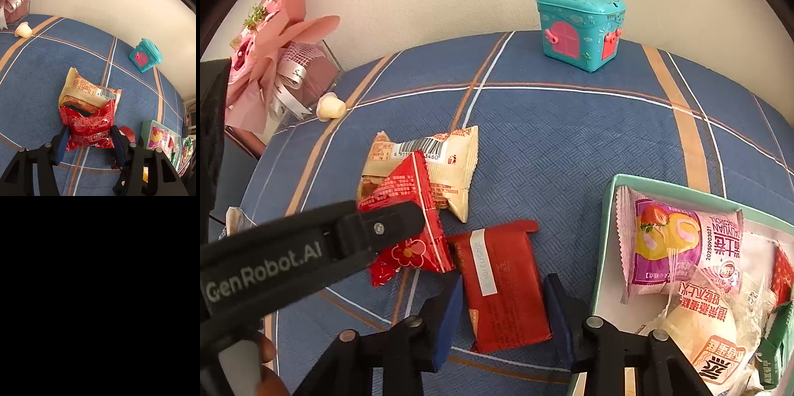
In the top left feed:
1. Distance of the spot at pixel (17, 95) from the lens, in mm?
About 109 millimeters.
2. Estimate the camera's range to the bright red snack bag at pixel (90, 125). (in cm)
About 10.7 centimeters.
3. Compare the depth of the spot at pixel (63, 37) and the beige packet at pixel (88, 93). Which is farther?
The spot at pixel (63, 37).
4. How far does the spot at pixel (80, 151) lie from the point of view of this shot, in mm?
About 127 millimeters.
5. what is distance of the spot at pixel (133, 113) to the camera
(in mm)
About 190 millimeters.
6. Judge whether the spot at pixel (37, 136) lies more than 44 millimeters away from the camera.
Yes.
